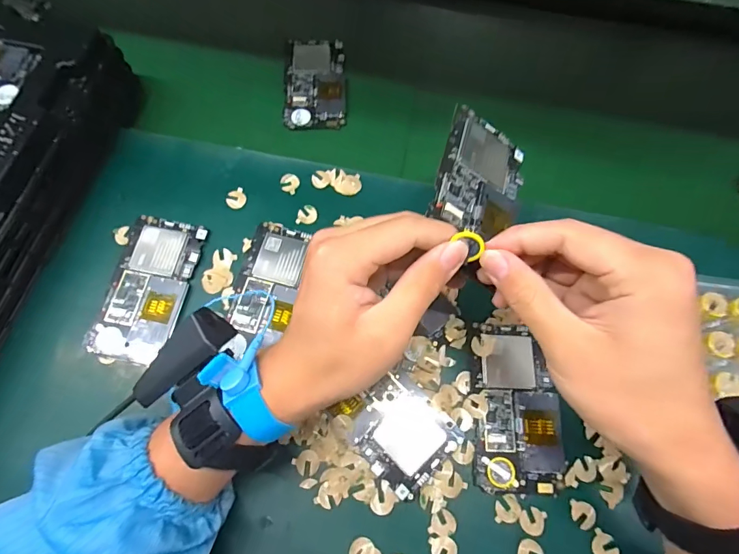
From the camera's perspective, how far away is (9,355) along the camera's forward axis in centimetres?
34.2

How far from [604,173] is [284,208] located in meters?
0.502

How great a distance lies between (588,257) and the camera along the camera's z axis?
0.199 m

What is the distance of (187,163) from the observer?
0.396 meters

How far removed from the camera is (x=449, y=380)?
32.8cm

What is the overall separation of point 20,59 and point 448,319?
1.433ft

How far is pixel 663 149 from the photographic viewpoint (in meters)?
0.568

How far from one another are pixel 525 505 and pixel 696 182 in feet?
1.612

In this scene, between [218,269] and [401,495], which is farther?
[218,269]

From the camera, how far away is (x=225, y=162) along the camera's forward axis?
0.398 m

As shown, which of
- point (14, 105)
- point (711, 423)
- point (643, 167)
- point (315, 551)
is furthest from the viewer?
point (643, 167)

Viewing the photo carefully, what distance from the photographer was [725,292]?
12.91 inches

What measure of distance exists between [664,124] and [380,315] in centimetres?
58.5

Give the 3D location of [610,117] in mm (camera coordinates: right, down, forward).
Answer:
(360, -238, 609)

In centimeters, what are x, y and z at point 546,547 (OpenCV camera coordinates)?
(12.4, 19.0, 28.7)

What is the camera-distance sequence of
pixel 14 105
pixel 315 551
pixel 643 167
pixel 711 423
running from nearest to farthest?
1. pixel 711 423
2. pixel 315 551
3. pixel 14 105
4. pixel 643 167

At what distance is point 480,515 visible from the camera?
29.4cm

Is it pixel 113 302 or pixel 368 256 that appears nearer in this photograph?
pixel 368 256

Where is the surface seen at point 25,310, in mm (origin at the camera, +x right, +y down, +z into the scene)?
(-295, 29, 349)

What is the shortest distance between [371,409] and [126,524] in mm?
165

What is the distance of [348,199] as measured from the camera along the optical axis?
1.280ft

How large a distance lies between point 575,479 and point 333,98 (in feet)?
1.366

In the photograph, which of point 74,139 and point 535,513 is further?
point 74,139
